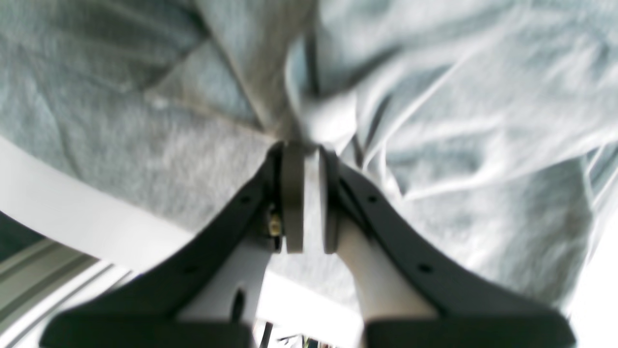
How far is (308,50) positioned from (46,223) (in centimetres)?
18.7

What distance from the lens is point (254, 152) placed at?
0.452ft

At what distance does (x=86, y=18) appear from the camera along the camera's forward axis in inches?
4.80

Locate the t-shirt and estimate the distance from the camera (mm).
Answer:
(483, 121), 112 mm

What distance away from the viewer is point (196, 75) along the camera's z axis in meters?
0.12

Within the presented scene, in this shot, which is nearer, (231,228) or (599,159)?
(231,228)

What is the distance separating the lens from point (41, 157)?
14.7 cm

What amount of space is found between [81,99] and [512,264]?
0.24 meters

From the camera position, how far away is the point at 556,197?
0.12 meters

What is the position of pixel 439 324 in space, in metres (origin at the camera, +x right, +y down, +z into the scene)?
(0.020, 0.023, 0.040)

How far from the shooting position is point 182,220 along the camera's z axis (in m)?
0.15

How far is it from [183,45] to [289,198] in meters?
0.09

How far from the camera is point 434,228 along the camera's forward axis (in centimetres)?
13.4

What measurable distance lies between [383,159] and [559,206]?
9.0cm

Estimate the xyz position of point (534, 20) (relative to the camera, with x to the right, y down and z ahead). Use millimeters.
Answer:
(95, -65, 109)

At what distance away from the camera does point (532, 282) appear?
0.444ft

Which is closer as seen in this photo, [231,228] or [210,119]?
[231,228]

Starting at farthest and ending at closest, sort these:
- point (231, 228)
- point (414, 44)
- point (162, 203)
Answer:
point (162, 203) > point (414, 44) > point (231, 228)
